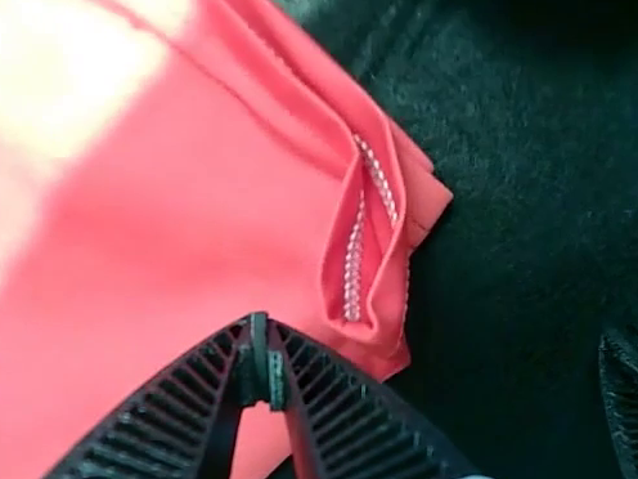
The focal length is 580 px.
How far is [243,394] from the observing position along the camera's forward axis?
119mm

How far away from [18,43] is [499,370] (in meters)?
0.176

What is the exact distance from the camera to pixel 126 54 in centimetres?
17.3

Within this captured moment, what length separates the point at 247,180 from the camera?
0.581 ft

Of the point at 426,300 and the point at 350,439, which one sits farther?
the point at 426,300

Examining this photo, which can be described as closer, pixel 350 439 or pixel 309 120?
pixel 350 439

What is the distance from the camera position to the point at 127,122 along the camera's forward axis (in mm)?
174

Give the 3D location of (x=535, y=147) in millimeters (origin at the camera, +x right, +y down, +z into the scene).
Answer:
(64, -27, 173)

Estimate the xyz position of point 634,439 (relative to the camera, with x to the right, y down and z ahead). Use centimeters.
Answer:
(9.4, 5.9, 17.4)

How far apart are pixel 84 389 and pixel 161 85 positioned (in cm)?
10.1

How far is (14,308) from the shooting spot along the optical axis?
0.187m

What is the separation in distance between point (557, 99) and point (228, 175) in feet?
0.324

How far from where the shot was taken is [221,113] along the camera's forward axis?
176 mm

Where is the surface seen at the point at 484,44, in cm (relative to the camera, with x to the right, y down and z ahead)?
(4.7, -5.6, 16.9)

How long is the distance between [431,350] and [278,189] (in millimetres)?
70

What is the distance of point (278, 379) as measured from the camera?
115mm

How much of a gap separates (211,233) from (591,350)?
124 mm

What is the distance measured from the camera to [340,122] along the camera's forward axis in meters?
0.169

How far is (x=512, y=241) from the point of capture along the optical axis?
0.585 ft

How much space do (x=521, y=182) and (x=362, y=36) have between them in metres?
0.063

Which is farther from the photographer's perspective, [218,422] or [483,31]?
[483,31]
